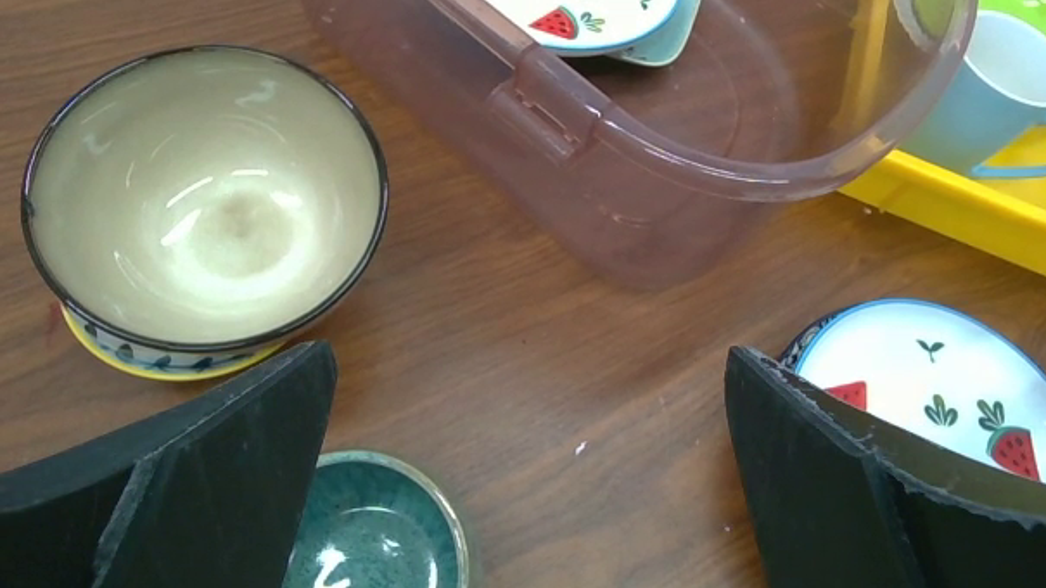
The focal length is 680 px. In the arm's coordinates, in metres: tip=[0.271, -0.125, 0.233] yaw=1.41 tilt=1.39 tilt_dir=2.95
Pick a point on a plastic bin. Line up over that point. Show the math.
Plastic bin: pixel (644, 166)
Going straight down, the gripper lands at: (479, 526)
Gap right in the picture ≈ 0.054 m
Gap up in the picture ≈ 0.118 m
Picture right, in the arm's axes = (cos(yaw), sin(yaw)) = (cos(1.41), sin(1.41)) = (0.160, 0.987)
Picture up, in the arm's axes = (-sin(yaw), cos(yaw)) = (-0.987, 0.160)
Move = gap right * picture right + gap up * picture up = 0.054 * (0.160, 0.987) + 0.118 * (-0.987, 0.160) = (-0.108, 0.072) m
New position = tip + move = (0.271, -0.125) + (-0.108, 0.072) = (0.163, -0.053) m
Distance to move = sqrt((-0.108)^2 + 0.072^2) = 0.130 m
Already lined up (within 0.02 m)? 0.130 >= 0.02, so no
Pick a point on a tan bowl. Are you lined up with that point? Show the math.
Tan bowl: pixel (204, 189)
Going straight down, the gripper lands at: (479, 526)
Gap right in the picture ≈ -0.133 m
Gap up in the picture ≈ 0.123 m
Picture right, in the arm's axes = (cos(yaw), sin(yaw)) = (cos(1.41), sin(1.41)) = (0.160, 0.987)
Picture up, in the arm's axes = (-sin(yaw), cos(yaw)) = (-0.987, 0.160)
Move = gap right * picture right + gap up * picture up = -0.133 * (0.160, 0.987) + 0.123 * (-0.987, 0.160) = (-0.143, -0.112) m
New position = tip + move = (0.271, -0.125) + (-0.143, -0.112) = (0.128, -0.237) m
Distance to move = sqrt((-0.143)^2 + (-0.112)^2) = 0.182 m
Lined up (within 0.02 m)? 0.182 >= 0.02, so no
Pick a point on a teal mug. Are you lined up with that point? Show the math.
Teal mug: pixel (1012, 85)
Going straight down, the gripper lands at: (479, 526)
Gap right in the picture ≈ 0.325 m
Gap up in the picture ≈ 0.258 m
Picture right, in the arm's axes = (cos(yaw), sin(yaw)) = (cos(1.41), sin(1.41)) = (0.160, 0.987)
Picture up, in the arm's axes = (-sin(yaw), cos(yaw)) = (-0.987, 0.160)
Move = gap right * picture right + gap up * picture up = 0.325 * (0.160, 0.987) + 0.258 * (-0.987, 0.160) = (-0.203, 0.362) m
New position = tip + move = (0.271, -0.125) + (-0.203, 0.362) = (0.068, 0.237) m
Distance to move = sqrt((-0.203)^2 + 0.362^2) = 0.415 m
Lined up (within 0.02 m)? 0.415 >= 0.02, so no
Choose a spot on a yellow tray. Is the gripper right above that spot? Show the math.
Yellow tray: pixel (1039, 223)
Going straight down, the gripper lands at: (479, 526)
Gap right in the picture ≈ 0.342 m
Gap up in the picture ≈ 0.177 m
Picture right, in the arm's axes = (cos(yaw), sin(yaw)) = (cos(1.41), sin(1.41)) = (0.160, 0.987)
Picture up, in the arm's axes = (-sin(yaw), cos(yaw)) = (-0.987, 0.160)
Move = gap right * picture right + gap up * picture up = 0.342 * (0.160, 0.987) + 0.177 * (-0.987, 0.160) = (-0.120, 0.366) m
New position = tip + move = (0.271, -0.125) + (-0.120, 0.366) = (0.151, 0.241) m
Distance to move = sqrt((-0.120)^2 + 0.366^2) = 0.385 m
Lined up (within 0.02 m)? 0.385 >= 0.02, so no
